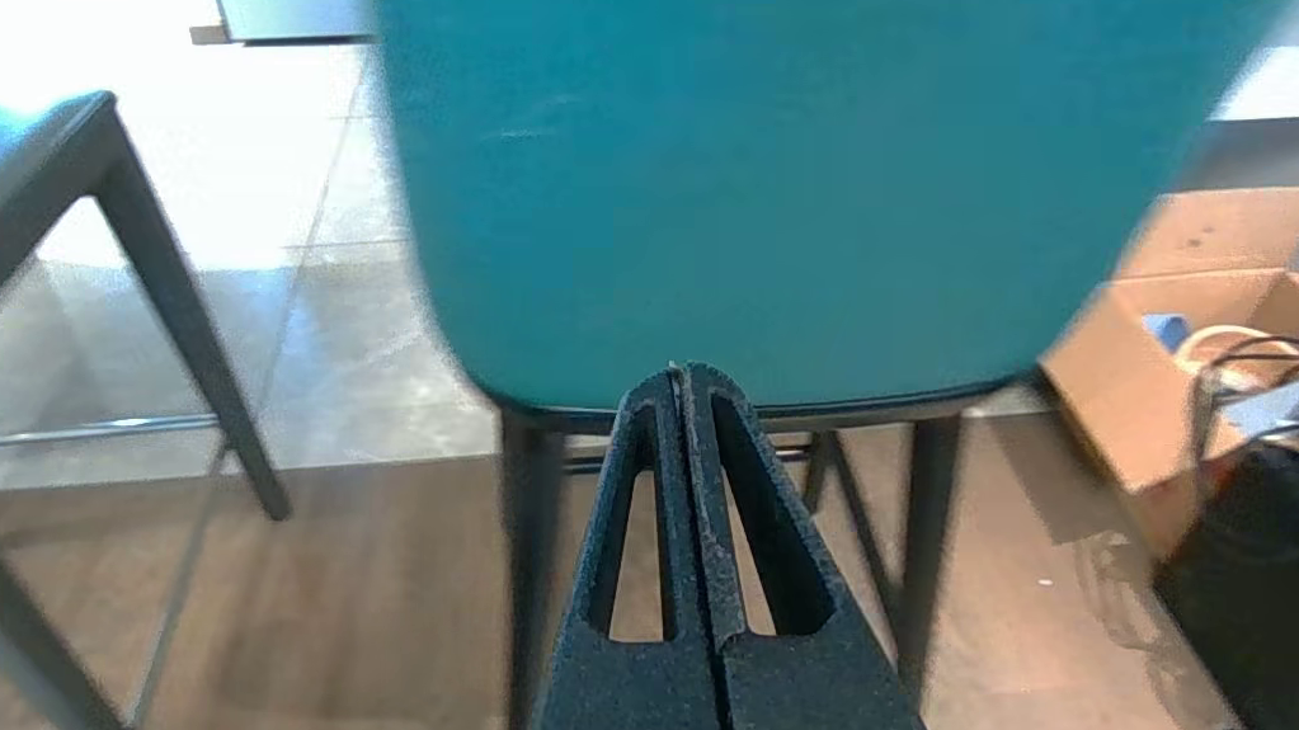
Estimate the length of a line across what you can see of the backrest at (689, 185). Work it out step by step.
Real span ≈ 32.1 cm
Edge pixels: (405, 185), (1163, 185)
Apparent span = 1163 − 405 = 758 px
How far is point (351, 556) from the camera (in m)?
1.05
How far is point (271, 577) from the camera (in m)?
1.03
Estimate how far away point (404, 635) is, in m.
0.97
